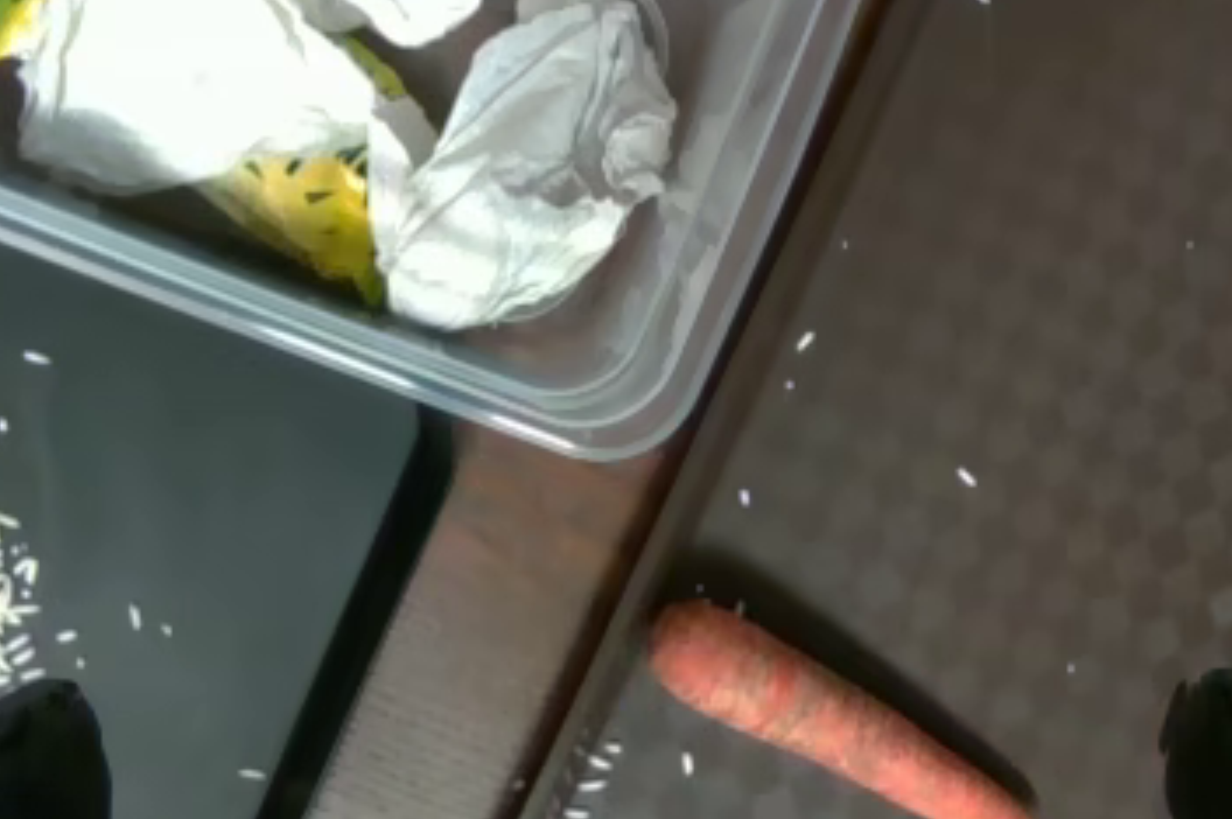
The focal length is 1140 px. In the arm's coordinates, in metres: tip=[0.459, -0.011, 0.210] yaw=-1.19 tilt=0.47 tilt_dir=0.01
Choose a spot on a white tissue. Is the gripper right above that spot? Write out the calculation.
White tissue: at (498, 215)
Going straight down, the gripper lands at: (480, 439)
Gap right in the image ≈ 0.001 m
Gap up in the image ≈ 0.057 m
Image right, in the arm's axes = (cos(yaw), sin(yaw)) = (cos(-1.19), sin(-1.19)) = (0.372, -0.928)
Image up, in the arm's axes = (-sin(yaw), cos(yaw)) = (0.928, 0.372)
Move = gap right × image right + gap up × image up = 0.001 × (0.372, -0.928) + 0.057 × (0.928, 0.372) = (0.053, 0.020) m
Goal = tip + move = (0.459, -0.011) + (0.053, 0.020) = (0.512, 0.009) m
Distance to move = √(0.053² + 0.020²) = 0.057 m
Lined up (within 0.02 m)? 0.057 ≥ 0.02, so no
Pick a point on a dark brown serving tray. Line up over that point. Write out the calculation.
Dark brown serving tray: at (1191, 379)
Going straight down, the gripper lands at: (480, 439)
Gap right in the image ≈ 0.208 m
Gap up in the image ≈ 0.016 m
Image right, in the arm's axes = (cos(yaw), sin(yaw)) = (cos(-1.19), sin(-1.19)) = (0.372, -0.928)
Image up, in the arm's axes = (-sin(yaw), cos(yaw)) = (0.928, 0.372)
Move = gap right × image right + gap up × image up = 0.208 × (0.372, -0.928) + 0.016 × (0.928, 0.372) = (0.092, -0.187) m
Goal = tip + move = (0.459, -0.011) + (0.092, -0.187) = (0.551, -0.198) m
Distance to move = √(0.092² + (-0.187)²) = 0.208 m
Lined up before the move (within 0.02 m)? 0.208 ≥ 0.02, so no
